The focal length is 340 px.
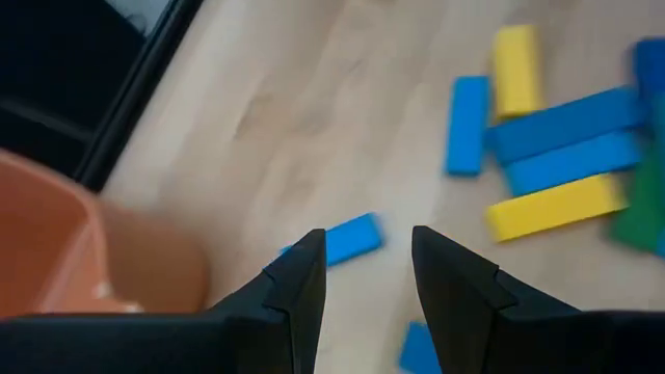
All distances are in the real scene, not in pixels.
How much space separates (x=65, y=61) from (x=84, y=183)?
159 millimetres

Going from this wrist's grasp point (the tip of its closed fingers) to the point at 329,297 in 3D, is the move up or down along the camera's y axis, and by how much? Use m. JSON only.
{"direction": "down", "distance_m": 0.060}

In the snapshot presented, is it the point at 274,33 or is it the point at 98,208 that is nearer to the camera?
the point at 98,208

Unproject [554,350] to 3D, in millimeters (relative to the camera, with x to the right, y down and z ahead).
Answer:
(31, 22, 46)

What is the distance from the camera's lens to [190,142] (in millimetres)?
315

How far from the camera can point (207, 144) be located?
31.0cm

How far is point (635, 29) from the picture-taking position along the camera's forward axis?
24.7cm

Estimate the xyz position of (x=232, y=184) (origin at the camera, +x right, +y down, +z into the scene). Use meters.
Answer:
(-0.090, -0.005, 0.293)

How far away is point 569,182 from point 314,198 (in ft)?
0.59

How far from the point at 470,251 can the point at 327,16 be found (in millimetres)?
296

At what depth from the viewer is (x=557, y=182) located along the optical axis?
220 millimetres

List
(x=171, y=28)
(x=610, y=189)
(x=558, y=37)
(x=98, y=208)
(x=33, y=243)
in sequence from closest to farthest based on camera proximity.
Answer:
(x=98, y=208), (x=610, y=189), (x=558, y=37), (x=33, y=243), (x=171, y=28)

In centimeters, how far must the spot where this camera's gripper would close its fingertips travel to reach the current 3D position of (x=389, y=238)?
14.5

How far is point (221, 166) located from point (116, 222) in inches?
4.84

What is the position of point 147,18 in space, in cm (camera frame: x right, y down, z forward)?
(-19.8, -18.1, 35.0)

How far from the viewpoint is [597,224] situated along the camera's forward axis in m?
0.22

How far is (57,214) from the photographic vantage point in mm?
290

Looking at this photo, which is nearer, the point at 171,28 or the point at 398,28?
the point at 398,28

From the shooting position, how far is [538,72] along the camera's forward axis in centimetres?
25.6

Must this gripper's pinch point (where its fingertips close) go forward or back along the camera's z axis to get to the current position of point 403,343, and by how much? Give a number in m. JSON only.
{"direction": "forward", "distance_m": 0.106}

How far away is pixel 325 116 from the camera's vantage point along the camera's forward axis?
0.29 metres

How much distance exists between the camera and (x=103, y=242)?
16.7 centimetres

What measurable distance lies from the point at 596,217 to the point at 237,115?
0.29m

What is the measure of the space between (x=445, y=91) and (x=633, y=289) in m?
0.18

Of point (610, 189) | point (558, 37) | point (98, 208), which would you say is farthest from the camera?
point (558, 37)

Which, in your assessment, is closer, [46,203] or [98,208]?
[98,208]

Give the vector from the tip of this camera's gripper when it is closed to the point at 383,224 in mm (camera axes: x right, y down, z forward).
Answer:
(26, 7, 144)
